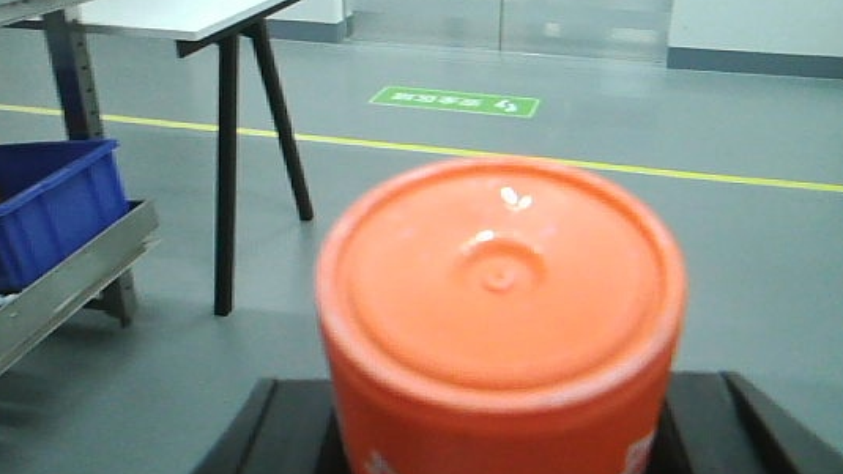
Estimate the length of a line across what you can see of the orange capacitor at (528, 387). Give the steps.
Physical span: about 3.7 cm
Opposite edges: (333, 387), (667, 387)
Span in pixels = 667 - 333 = 334 px
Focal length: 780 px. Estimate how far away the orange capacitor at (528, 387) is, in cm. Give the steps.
Distance from the camera = focal length * physical span / span in pixels = 780 * 3.7 / 334 = 8.6 cm
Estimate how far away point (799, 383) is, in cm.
169.6
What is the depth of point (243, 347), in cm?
182.8
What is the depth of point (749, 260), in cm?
216.8
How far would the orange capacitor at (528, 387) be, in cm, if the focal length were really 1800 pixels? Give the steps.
Distance from the camera = focal length * physical span / span in pixels = 1800 * 3.7 / 334 = 19.9 cm
